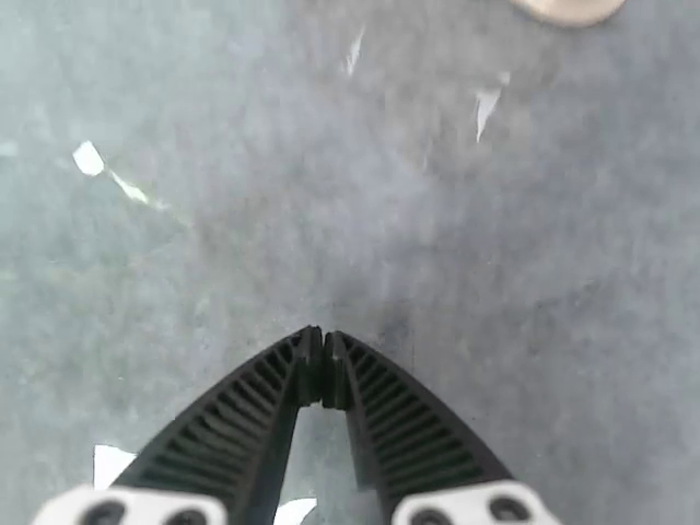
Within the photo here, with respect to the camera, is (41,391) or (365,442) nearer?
(365,442)

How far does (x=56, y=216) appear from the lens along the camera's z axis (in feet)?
0.48

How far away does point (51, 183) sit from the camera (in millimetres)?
148

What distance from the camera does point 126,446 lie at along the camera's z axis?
13.7cm

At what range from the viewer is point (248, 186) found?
14.6 centimetres

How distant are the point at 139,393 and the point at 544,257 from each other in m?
0.12

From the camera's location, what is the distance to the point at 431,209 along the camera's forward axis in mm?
144

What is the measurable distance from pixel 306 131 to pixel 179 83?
42 mm

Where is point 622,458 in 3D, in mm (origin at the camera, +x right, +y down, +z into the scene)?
(71, 53, 134)

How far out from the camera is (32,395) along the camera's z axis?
14.0 cm

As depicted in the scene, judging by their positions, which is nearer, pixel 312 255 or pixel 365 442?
pixel 365 442

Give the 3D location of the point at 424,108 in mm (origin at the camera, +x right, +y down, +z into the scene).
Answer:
(19, -46, 149)

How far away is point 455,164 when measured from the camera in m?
0.15

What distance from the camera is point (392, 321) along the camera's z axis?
140 millimetres

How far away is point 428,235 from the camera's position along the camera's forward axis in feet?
0.47

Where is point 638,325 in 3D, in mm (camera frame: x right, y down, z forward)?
(77, 17, 138)

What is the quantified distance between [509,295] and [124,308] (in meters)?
0.11

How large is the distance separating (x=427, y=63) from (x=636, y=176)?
0.229ft

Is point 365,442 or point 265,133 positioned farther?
point 265,133

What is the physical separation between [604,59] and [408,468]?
0.13 m
